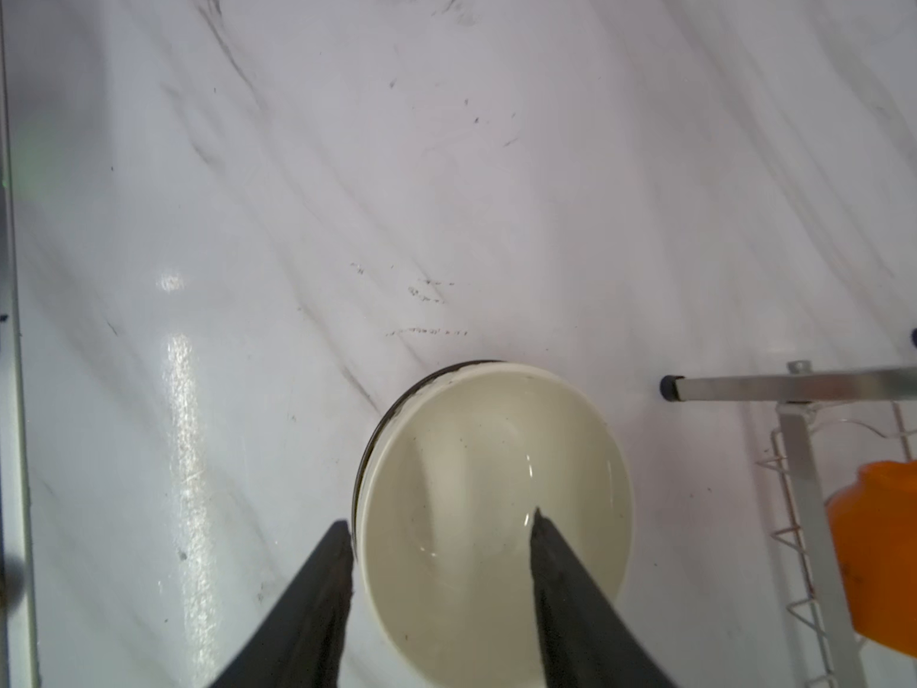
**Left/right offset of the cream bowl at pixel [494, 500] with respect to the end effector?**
3.2cm right

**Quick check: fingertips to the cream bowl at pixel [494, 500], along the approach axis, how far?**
About 8.9cm

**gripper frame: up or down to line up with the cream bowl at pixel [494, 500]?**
Down

